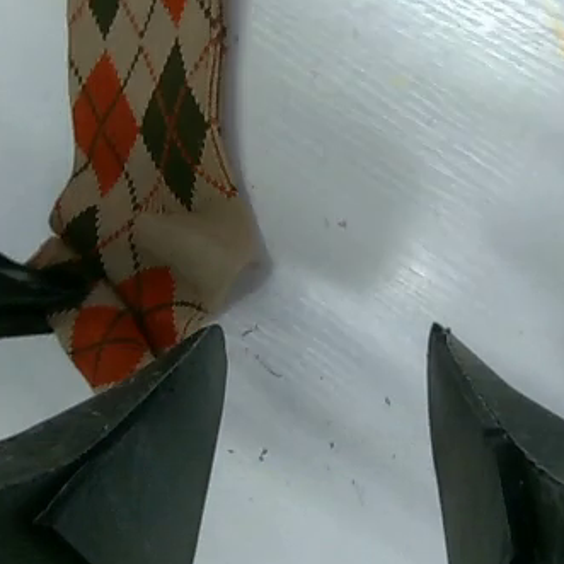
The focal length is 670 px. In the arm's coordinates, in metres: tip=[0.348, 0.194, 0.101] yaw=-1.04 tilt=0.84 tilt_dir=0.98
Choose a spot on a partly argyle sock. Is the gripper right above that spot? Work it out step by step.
Partly argyle sock: pixel (150, 218)
Where the gripper would land: (451, 283)
Gap right in the picture: about -0.118 m
Gap up in the picture: about 0.020 m
Picture right, in the arm's axes = (cos(yaw), sin(yaw)) = (cos(-1.04), sin(-1.04)) = (0.506, -0.862)
Picture up, in the arm's axes = (-sin(yaw), cos(yaw)) = (0.862, 0.506)
Move = gap right * picture right + gap up * picture up = -0.118 * (0.506, -0.862) + 0.020 * (0.862, 0.506) = (-0.042, 0.112) m
New position = tip + move = (0.348, 0.194) + (-0.042, 0.112) = (0.306, 0.306) m
Length of the move = sqrt((-0.042)^2 + 0.112^2) = 0.120 m
Lined up (within 0.02 m)? 0.120 >= 0.02, so no
